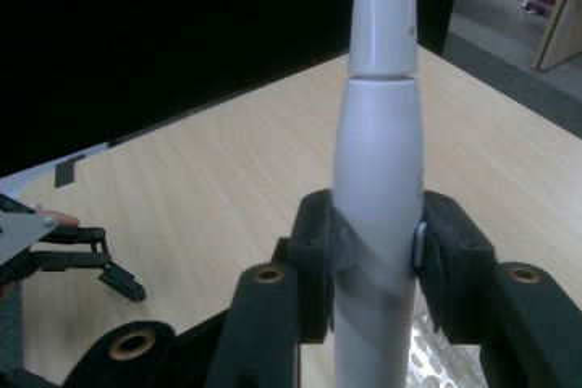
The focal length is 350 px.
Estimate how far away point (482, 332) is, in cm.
7.4
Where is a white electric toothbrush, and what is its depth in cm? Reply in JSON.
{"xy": [379, 141], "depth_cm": 8.2}
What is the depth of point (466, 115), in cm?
45.9
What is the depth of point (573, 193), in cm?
36.9
